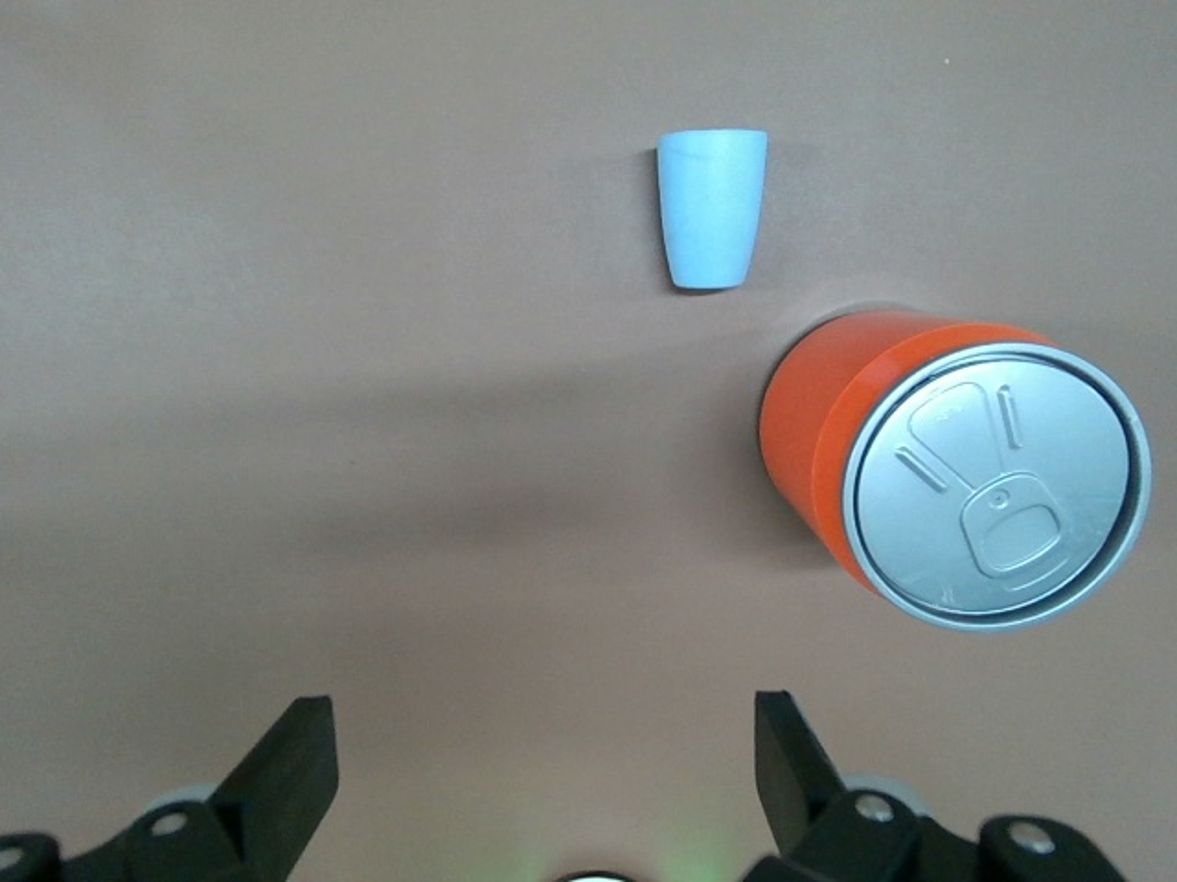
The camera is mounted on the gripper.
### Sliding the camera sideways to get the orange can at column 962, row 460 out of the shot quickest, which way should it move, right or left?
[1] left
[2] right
[1]

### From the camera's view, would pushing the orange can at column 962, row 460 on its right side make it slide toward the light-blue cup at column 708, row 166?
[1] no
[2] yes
[2]

